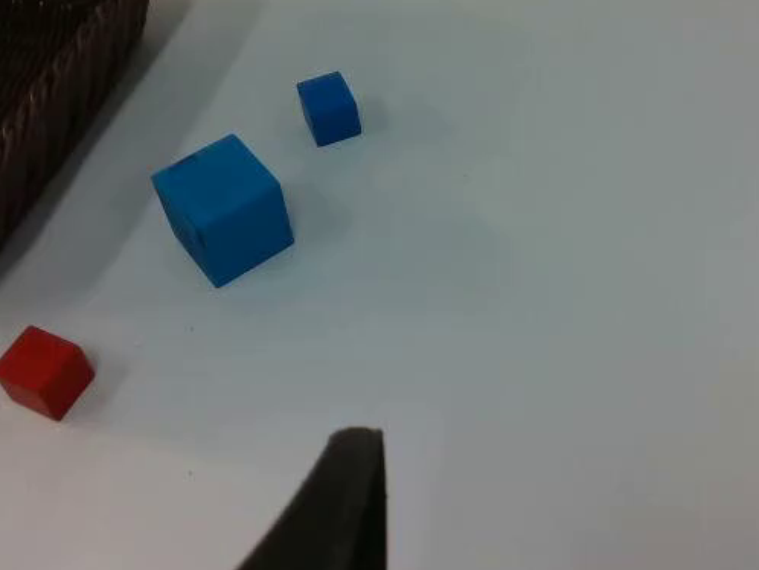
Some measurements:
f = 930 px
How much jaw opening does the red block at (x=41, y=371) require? 4.0 cm or so.
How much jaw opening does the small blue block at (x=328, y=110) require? 3.2 cm or so.
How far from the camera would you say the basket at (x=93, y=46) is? 53.2 cm or so.
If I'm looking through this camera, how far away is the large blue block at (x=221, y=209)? Close to 46.1 cm.
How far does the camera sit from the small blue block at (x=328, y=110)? 54.3 cm or so.
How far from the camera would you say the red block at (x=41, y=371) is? It's roughly 43.4 cm from the lens.
